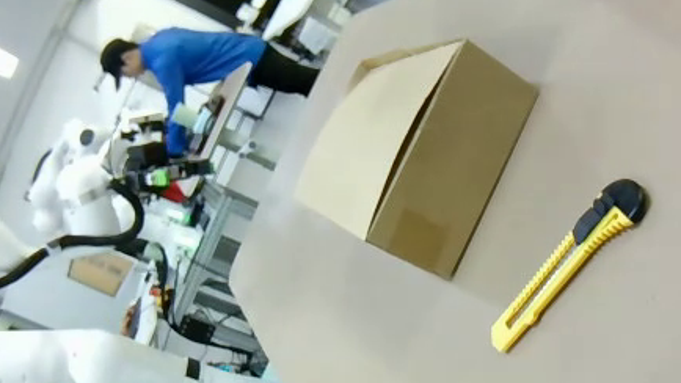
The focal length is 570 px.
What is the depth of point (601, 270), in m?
0.346
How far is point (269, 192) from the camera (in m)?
1.127
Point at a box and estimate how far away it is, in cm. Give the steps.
Pixel: (405, 162)
Opposite edges: (367, 241), (467, 42)
Apparent span = √((467 − 367)² + (241 − 42)²) = 223 px
True span ≈ 18.2 cm
Depth = focal length × true span / apparent span = 570 × 18.2 / 223 = 46.5 cm
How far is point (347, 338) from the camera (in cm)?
61.0
